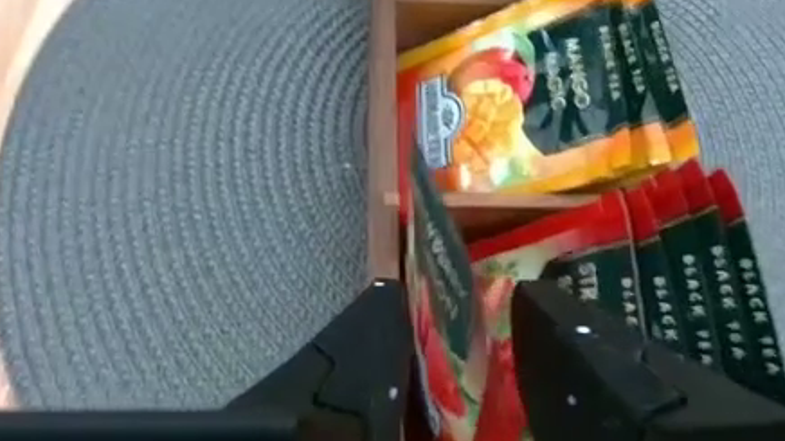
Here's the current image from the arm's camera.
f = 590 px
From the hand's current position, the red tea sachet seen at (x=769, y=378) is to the right.
